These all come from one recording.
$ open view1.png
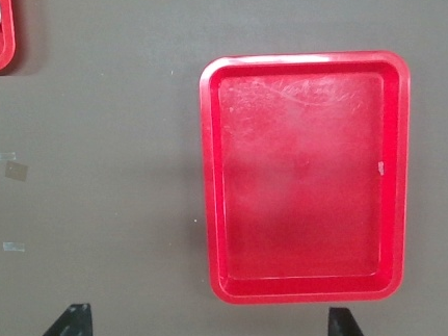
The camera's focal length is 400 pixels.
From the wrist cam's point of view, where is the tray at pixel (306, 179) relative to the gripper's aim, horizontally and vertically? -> Right: 10.4 cm, up: 0.0 cm
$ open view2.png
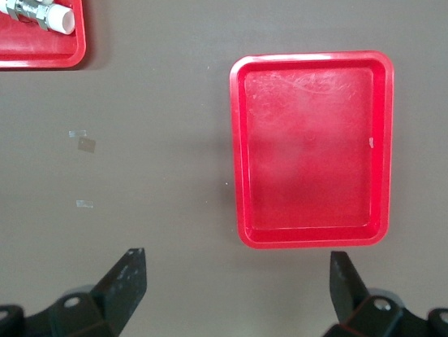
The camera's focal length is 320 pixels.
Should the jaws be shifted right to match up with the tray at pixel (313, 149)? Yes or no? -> Yes
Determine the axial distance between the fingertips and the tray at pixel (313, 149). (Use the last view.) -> 39.1 cm
